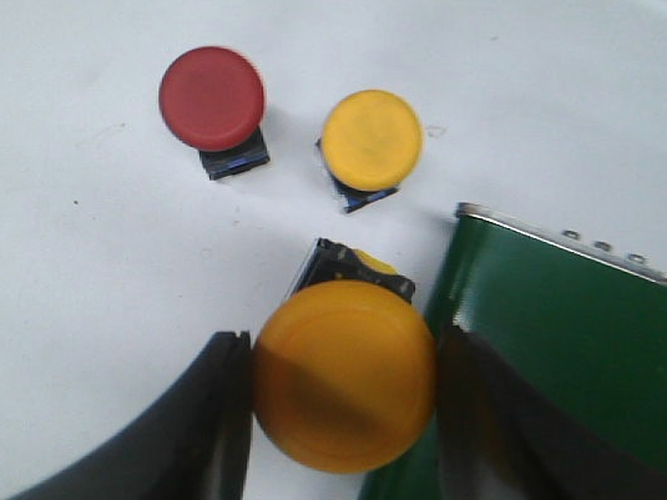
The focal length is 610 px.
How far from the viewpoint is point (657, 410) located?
231 mm

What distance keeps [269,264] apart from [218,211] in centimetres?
3.5

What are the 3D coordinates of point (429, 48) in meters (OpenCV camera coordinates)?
(0.047, -0.100, 0.299)

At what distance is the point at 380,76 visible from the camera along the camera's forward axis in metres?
0.297

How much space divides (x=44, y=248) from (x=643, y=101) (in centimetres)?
29.9

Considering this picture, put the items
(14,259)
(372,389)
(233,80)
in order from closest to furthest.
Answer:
(372,389), (233,80), (14,259)

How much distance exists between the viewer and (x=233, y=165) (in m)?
0.267

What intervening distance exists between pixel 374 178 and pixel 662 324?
122 mm

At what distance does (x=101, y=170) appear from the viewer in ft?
0.945

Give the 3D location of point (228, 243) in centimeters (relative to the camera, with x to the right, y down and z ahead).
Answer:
(-5.0, -0.3, 29.1)

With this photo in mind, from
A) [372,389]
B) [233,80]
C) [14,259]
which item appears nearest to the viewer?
[372,389]

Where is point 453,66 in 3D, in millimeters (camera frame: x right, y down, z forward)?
(59, -90, 299)

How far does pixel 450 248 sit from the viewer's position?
0.237 metres

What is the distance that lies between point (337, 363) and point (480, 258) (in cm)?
12.1

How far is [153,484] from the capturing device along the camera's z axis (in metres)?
0.069

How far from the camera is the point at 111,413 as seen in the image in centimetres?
28.6

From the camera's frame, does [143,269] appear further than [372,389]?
Yes

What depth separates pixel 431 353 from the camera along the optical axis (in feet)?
0.418

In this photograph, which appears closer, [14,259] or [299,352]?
[299,352]

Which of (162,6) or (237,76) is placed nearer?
(237,76)

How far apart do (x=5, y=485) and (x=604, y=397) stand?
259 mm

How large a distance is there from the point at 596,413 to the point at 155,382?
7.47 inches

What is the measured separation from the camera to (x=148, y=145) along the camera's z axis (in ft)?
0.951
